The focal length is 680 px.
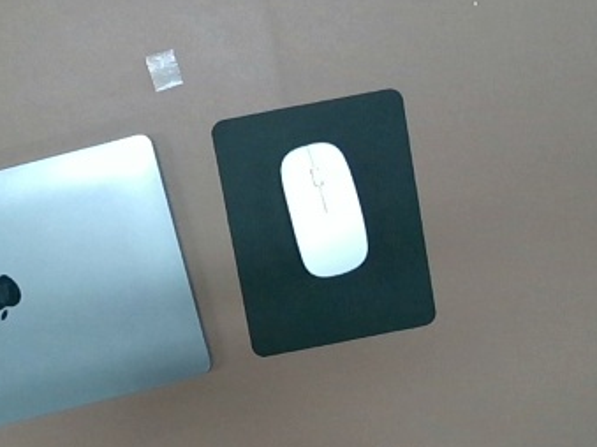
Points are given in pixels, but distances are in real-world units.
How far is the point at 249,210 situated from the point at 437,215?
16.2 centimetres

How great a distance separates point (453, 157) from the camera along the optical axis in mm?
596

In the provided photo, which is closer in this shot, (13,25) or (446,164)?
(13,25)

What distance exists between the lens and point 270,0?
556 mm

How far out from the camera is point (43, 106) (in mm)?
542

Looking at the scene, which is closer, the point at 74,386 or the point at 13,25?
the point at 13,25

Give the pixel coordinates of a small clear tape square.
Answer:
(164,73)

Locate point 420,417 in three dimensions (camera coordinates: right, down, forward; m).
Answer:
(0.106, 0.173, 0.624)

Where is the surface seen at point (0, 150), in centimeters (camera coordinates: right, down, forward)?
(-24.7, -6.1, 54.2)

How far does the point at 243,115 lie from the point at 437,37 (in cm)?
17.3

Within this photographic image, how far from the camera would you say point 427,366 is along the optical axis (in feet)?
2.03

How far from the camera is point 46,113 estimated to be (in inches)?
21.38

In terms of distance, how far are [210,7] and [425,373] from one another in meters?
0.36

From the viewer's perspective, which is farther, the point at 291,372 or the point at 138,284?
the point at 291,372

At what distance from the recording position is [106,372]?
22.39 inches

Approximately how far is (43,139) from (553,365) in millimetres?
486

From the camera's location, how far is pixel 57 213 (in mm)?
545

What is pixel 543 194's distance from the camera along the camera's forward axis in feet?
2.00
